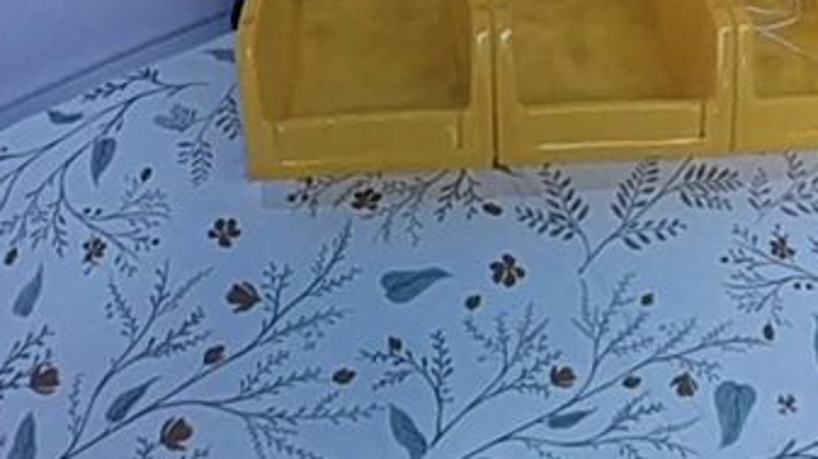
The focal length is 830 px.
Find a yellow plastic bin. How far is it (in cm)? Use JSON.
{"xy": [362, 37], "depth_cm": 48.6}
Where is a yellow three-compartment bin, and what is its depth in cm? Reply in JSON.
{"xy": [498, 20], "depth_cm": 38.9}
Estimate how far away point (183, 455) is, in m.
0.322
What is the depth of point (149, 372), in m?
0.346
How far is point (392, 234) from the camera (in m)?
0.403
